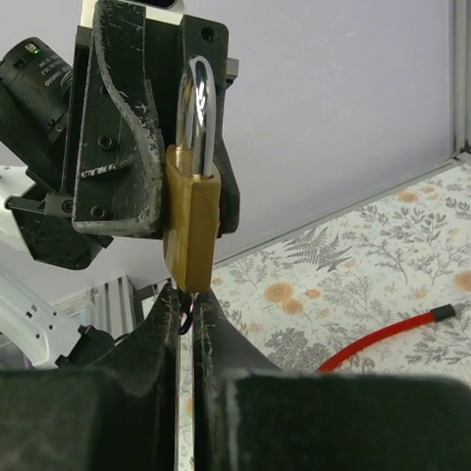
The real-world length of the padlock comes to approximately 60 mm.
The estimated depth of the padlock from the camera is 104 mm.
